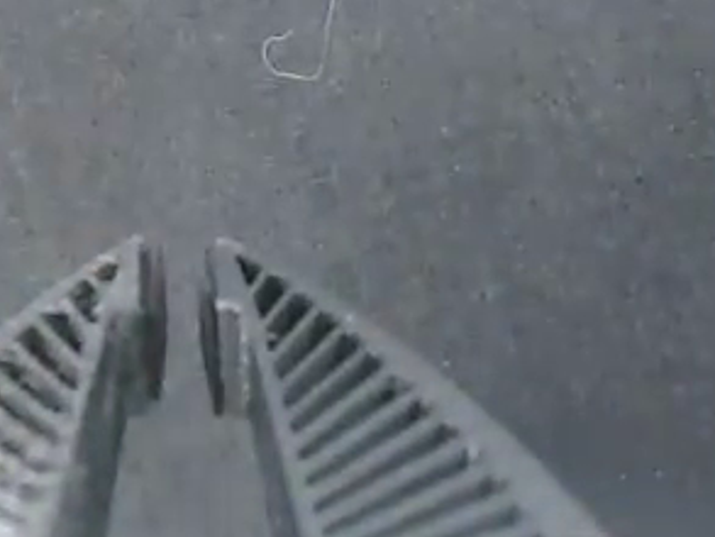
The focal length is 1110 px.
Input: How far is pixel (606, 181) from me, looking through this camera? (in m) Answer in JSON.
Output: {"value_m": 0.175}
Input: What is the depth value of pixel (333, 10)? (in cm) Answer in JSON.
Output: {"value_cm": 18.1}
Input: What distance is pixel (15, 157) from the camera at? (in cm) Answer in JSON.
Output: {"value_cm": 18.0}
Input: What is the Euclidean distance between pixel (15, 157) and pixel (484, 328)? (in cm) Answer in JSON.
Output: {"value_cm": 8.1}
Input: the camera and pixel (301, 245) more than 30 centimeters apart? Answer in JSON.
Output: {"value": false}
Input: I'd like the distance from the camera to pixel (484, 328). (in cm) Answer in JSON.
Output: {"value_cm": 17.2}
